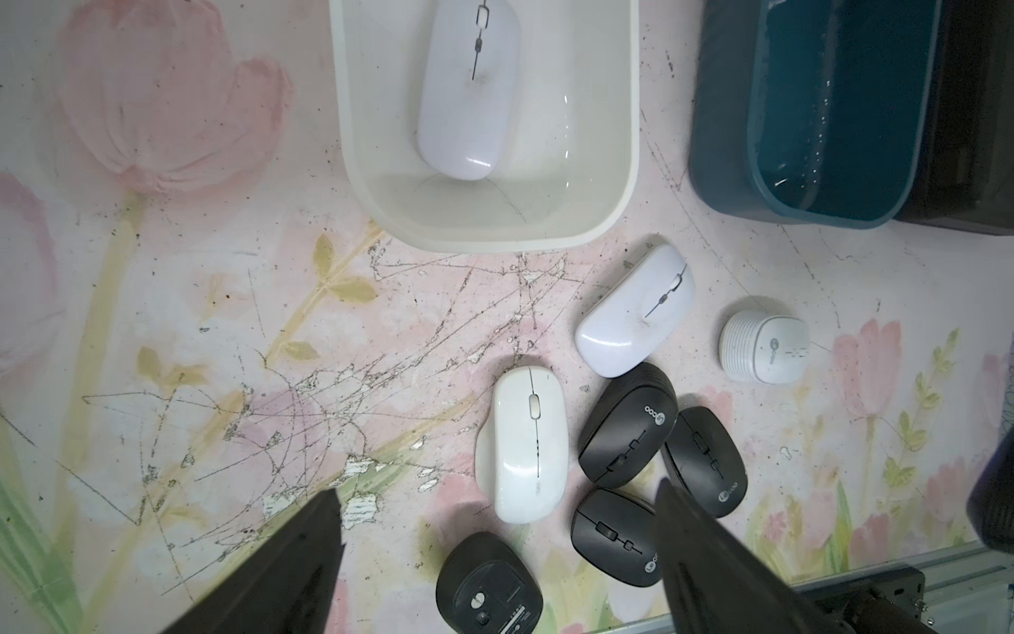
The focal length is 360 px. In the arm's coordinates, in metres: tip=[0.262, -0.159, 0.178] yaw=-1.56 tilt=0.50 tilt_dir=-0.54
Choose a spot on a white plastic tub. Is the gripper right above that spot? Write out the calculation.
White plastic tub: at (554, 194)
Spot straight below the gripper: (436, 372)
Error right in the picture ≈ 0.087 m
Error up in the picture ≈ 0.121 m
Picture right, in the arm's axes = (cos(yaw), sin(yaw)) = (cos(-1.56), sin(-1.56)) = (0.011, -1.000)
Picture up, in the arm's axes = (-sin(yaw), cos(yaw)) = (1.000, 0.011)
Move = error right × picture right + error up × picture up = 0.087 × (0.011, -1.000) + 0.121 × (1.000, 0.011) = (0.122, -0.086) m
New position = tip + move = (0.262, -0.159) + (0.122, -0.086) = (0.384, -0.245) m
Length of the move = √(0.122² + (-0.086)²) = 0.149 m
Lined up (within 0.02 m)? 0.149 ≥ 0.02, so no
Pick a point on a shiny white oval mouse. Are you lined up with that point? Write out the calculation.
Shiny white oval mouse: at (628, 324)
Spot straight below the gripper: (436, 372)
Error right in the picture ≈ 0.139 m
Error up in the picture ≈ 0.030 m
Picture right, in the arm's axes = (cos(yaw), sin(yaw)) = (cos(-1.56), sin(-1.56)) = (0.011, -1.000)
Picture up, in the arm's axes = (-sin(yaw), cos(yaw)) = (1.000, 0.011)
Move = error right × picture right + error up × picture up = 0.139 × (0.011, -1.000) + 0.030 × (1.000, 0.011) = (0.032, -0.139) m
New position = tip + move = (0.262, -0.159) + (0.032, -0.139) = (0.294, -0.298) m
Length of the move = √(0.032² + (-0.139)²) = 0.143 m
Lined up (within 0.02 m)? 0.143 ≥ 0.02, so no
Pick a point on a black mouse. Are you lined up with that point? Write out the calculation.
Black mouse: at (631, 417)
Spot straight below the gripper: (436, 372)
Error right in the picture ≈ 0.143 m
Error up in the picture ≈ -0.036 m
Picture right, in the arm's axes = (cos(yaw), sin(yaw)) = (cos(-1.56), sin(-1.56)) = (0.011, -1.000)
Picture up, in the arm's axes = (-sin(yaw), cos(yaw)) = (1.000, 0.011)
Move = error right × picture right + error up × picture up = 0.143 × (0.011, -1.000) + (-0.036) × (1.000, 0.011) = (-0.034, -0.143) m
New position = tip + move = (0.262, -0.159) + (-0.034, -0.143) = (0.228, -0.302) m
Length of the move = √((-0.034)² + (-0.143)²) = 0.147 m
Lined up (within 0.02 m)? 0.147 ≥ 0.02, so no
